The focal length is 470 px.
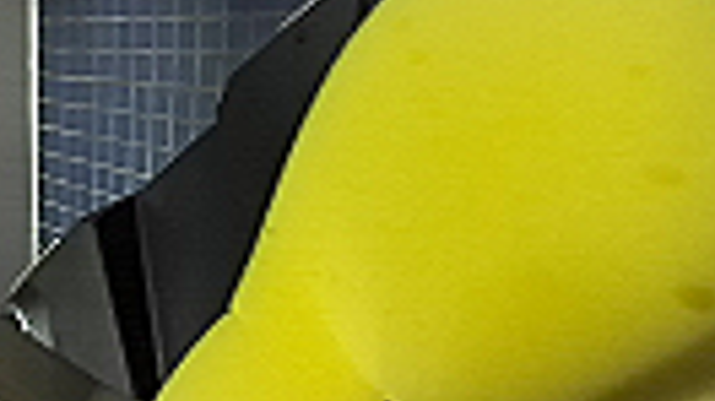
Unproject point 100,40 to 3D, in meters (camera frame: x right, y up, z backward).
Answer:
(-0.455, 0.283, -0.819)

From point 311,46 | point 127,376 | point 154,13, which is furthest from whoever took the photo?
point 154,13

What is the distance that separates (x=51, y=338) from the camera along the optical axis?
0.47m

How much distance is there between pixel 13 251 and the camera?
96.0cm

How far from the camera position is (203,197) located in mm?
419

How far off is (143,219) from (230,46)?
1.033 feet

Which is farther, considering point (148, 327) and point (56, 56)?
point (56, 56)

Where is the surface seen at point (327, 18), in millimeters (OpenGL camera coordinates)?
(-18, 107, -279)

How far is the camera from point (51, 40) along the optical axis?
0.89 m

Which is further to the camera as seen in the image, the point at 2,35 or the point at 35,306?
the point at 2,35

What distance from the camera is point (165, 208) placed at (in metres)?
0.46

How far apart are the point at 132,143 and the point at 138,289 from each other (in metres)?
0.43

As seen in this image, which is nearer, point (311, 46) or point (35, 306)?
point (311, 46)

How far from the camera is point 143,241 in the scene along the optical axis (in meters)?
0.47

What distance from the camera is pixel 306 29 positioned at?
291 millimetres

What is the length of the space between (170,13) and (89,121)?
28.4 cm

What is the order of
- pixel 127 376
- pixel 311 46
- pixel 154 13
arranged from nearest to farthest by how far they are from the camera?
pixel 311 46 < pixel 127 376 < pixel 154 13

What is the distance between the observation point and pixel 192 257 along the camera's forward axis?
1.392 ft

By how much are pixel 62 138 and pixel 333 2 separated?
85.2 centimetres

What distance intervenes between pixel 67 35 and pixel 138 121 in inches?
10.02

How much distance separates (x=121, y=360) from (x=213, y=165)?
0.644 feet

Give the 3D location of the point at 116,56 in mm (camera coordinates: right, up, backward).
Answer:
(-416, 248, -801)

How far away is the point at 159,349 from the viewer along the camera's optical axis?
44.1cm
